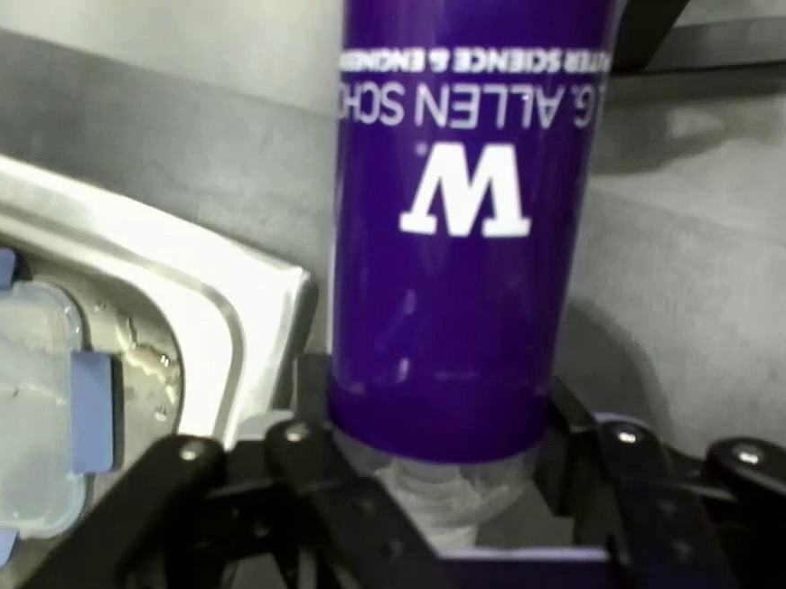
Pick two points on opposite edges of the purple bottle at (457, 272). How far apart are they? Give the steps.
Real span ≈ 4.7 cm
Edge pixels: (333, 268), (569, 276)
Span in pixels = √((569 - 333)² + (276 - 268)²) = 236 px
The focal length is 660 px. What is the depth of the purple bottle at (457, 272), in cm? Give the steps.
Depth = focal length · real span / span in pixels = 660 · 4.7 / 236 = 13.1 cm
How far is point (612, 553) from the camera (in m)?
0.098
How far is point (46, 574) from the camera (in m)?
0.087
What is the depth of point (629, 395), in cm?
23.9
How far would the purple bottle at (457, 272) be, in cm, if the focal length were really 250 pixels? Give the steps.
Depth = focal length · real span / span in pixels = 250 · 4.7 / 236 = 5.0 cm
